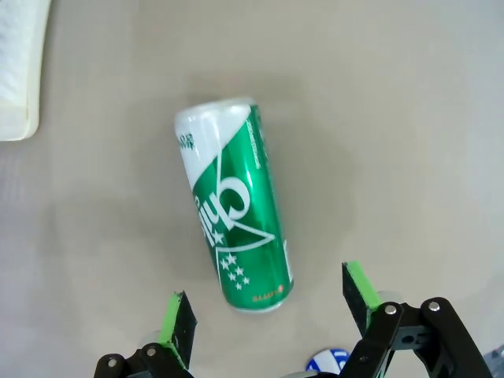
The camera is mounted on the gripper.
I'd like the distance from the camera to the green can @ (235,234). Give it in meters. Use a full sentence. Seen from the camera, the green can @ (235,234) lies at a depth of 0.163 meters.
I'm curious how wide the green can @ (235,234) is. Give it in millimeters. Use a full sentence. Edge to edge, the green can @ (235,234) spans 46 millimeters.
